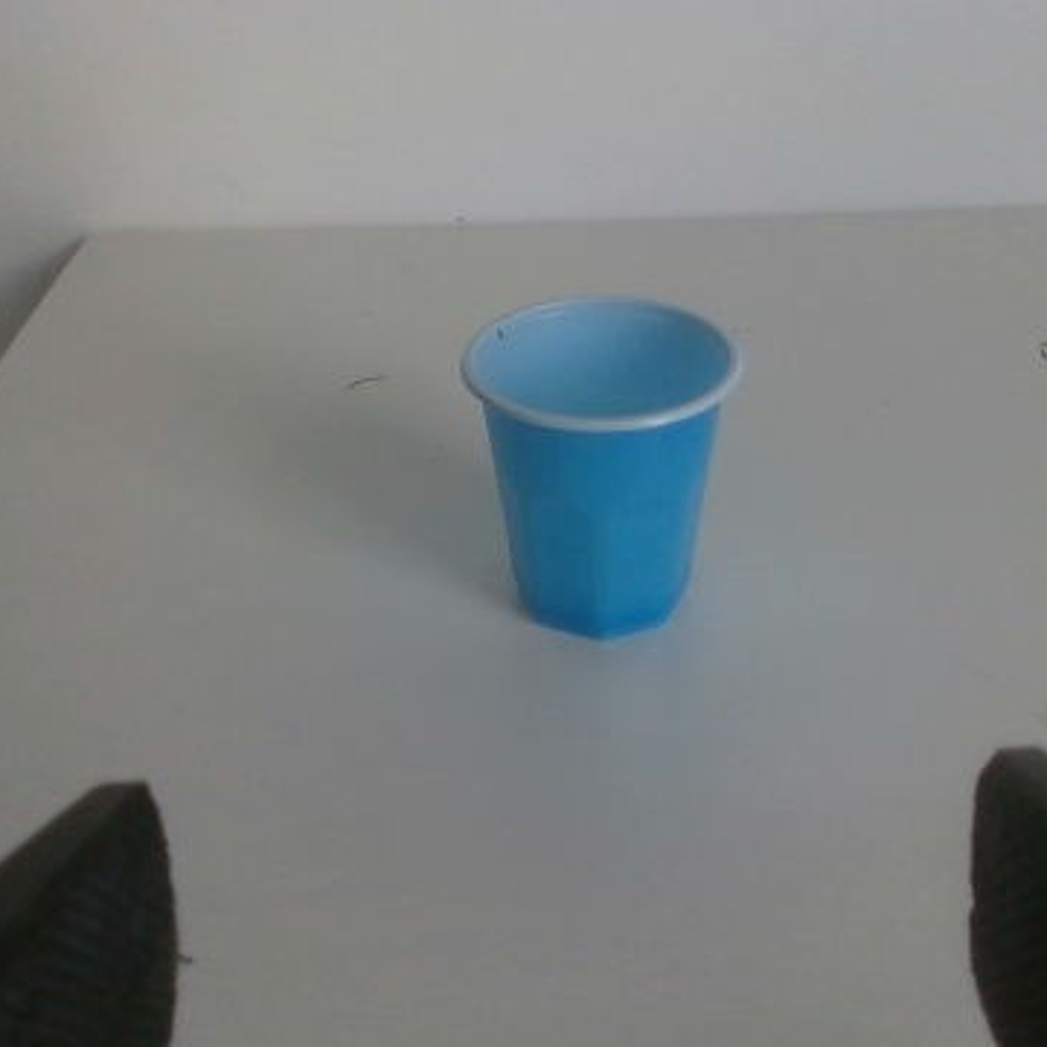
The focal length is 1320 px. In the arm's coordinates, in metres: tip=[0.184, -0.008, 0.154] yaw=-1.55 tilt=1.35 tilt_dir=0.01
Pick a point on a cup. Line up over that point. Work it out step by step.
Cup: at (603, 376)
Spot straight below the gripper: below the picture
Gap right in the picture ≈ 0.020 m
Gap up in the picture ≈ 0.268 m
Picture right, in the arm's axes = (cos(yaw), sin(yaw)) = (cos(-1.55), sin(-1.55)) = (0.021, -1.000)
Picture up, in the arm's axes = (-sin(yaw), cos(yaw)) = (1.000, 0.021)
Move = gap right · picture right + gap up · picture up = 0.020 · (0.021, -1.000) + 0.268 · (1.000, 0.021) = (0.268, -0.014) m
Goal = tip + move = (0.184, -0.008) + (0.268, -0.014) = (0.452, -0.022) m
Length of the move = √(0.268² + (-0.014)²) = 0.268 m
Lined up to begin with (within 0.02 m)? 0.268 ≥ 0.02, so no
